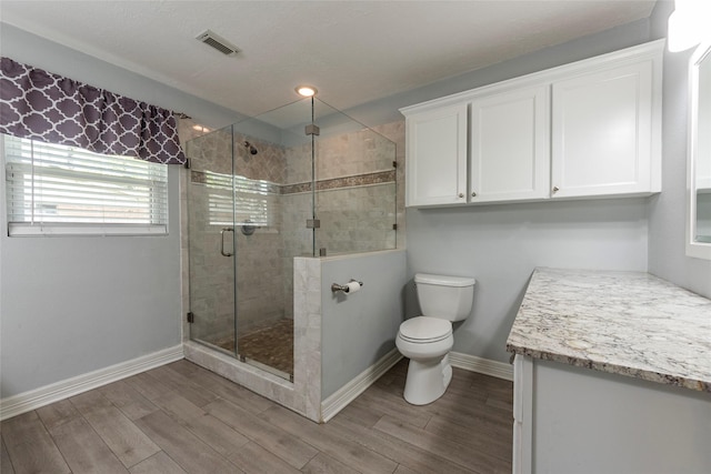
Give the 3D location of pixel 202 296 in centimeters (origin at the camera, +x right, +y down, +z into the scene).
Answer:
(-141, 55, 258)

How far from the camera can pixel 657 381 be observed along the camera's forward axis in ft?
1.84

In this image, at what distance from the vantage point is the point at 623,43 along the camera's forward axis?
1.75 meters

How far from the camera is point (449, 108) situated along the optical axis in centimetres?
205

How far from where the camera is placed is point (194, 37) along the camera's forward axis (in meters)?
1.81

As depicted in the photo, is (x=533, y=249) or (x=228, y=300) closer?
(x=533, y=249)

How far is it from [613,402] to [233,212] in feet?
8.48

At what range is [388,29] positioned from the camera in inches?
69.4

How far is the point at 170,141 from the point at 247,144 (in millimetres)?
606

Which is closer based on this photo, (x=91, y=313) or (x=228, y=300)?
(x=91, y=313)

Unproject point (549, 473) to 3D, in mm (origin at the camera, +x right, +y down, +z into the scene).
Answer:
(499, 609, 720)

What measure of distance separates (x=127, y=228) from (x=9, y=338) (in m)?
0.89

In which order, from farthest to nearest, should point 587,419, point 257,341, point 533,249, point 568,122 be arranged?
point 257,341 > point 533,249 > point 568,122 > point 587,419

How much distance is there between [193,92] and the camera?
254 cm

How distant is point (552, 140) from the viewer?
1.72 m

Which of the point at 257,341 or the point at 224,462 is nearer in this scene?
the point at 224,462

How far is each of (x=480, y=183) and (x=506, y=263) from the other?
25.4 inches

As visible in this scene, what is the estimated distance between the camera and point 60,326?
1880mm

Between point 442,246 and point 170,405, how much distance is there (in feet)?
7.34

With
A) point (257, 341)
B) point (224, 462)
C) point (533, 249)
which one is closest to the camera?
point (224, 462)

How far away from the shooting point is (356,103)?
2.79 meters

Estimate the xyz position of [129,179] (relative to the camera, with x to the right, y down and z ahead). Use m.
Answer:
(-1.77, -0.45, 2.19)

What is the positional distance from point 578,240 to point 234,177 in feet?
8.87
